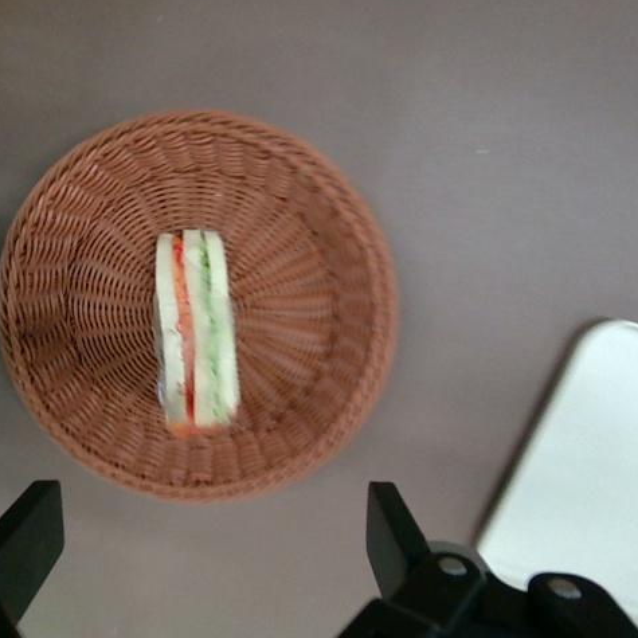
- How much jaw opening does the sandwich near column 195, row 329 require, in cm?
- Roughly 5.4 centimeters
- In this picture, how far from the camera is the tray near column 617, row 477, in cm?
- Roughly 46.3 centimeters
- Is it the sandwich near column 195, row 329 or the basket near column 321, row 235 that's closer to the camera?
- The sandwich
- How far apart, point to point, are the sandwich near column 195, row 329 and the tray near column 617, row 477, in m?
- Roughly 0.404 meters
